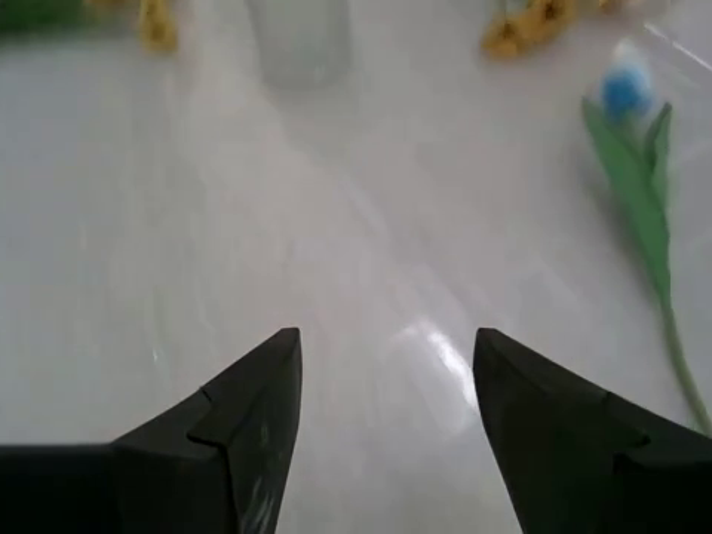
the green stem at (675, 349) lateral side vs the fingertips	right
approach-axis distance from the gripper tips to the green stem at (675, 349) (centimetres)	8.9
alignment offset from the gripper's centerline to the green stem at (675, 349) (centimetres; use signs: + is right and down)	[13.7, 5.2]
